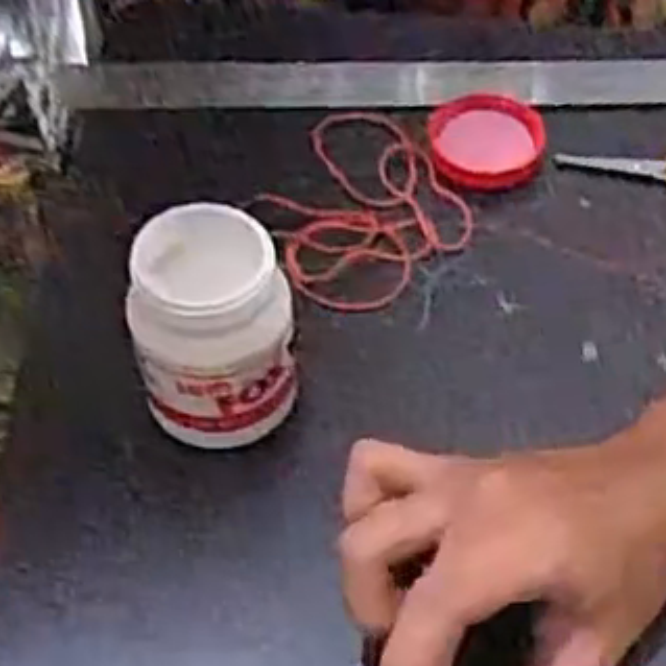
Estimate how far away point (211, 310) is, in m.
0.450
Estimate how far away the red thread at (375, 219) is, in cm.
56.7
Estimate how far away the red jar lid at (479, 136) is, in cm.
58.8
